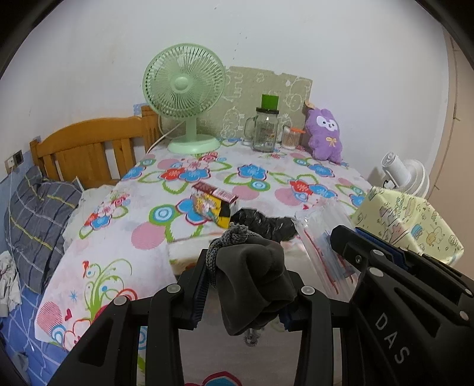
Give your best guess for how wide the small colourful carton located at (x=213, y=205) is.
5.1 cm
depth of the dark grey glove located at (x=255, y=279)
7.1 cm
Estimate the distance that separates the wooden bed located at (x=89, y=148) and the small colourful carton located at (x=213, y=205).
76.8 cm
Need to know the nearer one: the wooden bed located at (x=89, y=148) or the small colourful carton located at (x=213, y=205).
the small colourful carton
